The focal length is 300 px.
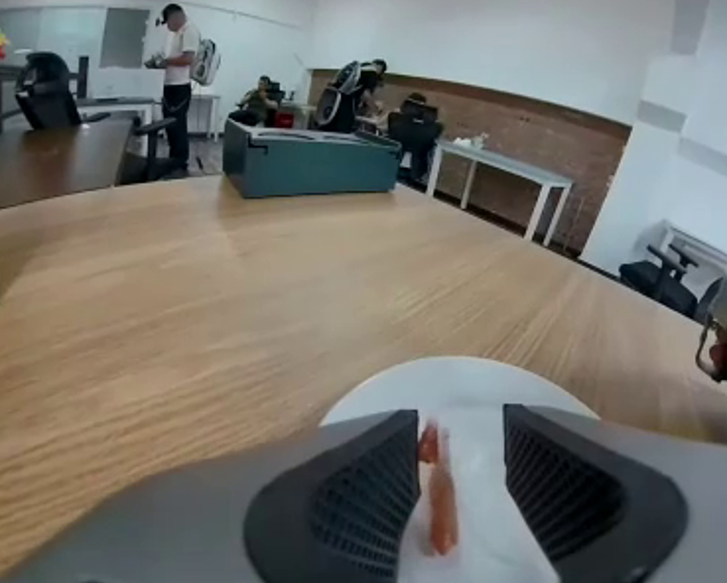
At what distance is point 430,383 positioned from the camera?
0.517 ft

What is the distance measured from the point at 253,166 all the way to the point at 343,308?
23.3 centimetres

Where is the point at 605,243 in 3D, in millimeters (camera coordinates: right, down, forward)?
(2134, -411, 2053)

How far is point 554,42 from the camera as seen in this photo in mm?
1859

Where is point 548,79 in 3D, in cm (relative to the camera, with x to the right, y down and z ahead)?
(164.8, -206.8, 205.6)

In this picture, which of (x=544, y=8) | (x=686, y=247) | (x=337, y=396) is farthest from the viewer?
(x=544, y=8)

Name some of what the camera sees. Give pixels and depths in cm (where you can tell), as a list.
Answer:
- thin orange shrimp (438, 489)
- teal box (310, 160): 38.0 cm
- plate (475, 377): 15.9 cm

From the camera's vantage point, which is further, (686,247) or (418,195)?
(686,247)

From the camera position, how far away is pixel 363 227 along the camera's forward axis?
0.347m

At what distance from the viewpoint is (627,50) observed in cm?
138.5

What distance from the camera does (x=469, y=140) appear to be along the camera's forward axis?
2.583m

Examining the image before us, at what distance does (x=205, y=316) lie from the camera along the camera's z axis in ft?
0.639

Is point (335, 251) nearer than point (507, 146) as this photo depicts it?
Yes

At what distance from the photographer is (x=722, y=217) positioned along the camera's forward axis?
1235 mm

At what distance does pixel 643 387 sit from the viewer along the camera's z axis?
6.22 inches

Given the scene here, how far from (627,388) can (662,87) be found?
9.070ft

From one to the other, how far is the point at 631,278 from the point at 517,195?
1904 millimetres

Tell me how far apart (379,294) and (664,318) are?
13.59 inches
